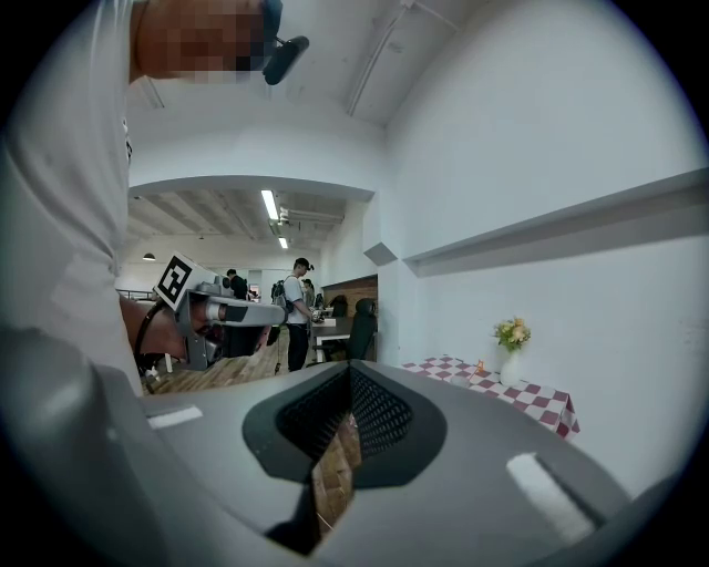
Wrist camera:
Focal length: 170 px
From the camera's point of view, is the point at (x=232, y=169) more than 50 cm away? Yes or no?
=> Yes
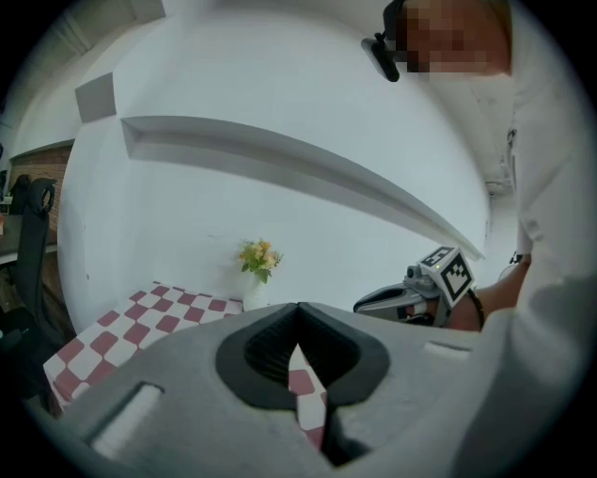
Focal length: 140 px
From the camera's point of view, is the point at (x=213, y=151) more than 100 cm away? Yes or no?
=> No
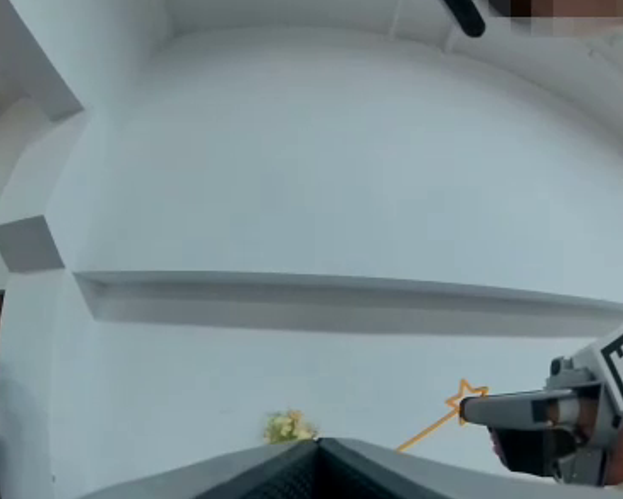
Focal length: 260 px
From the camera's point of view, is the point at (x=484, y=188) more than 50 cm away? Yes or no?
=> Yes
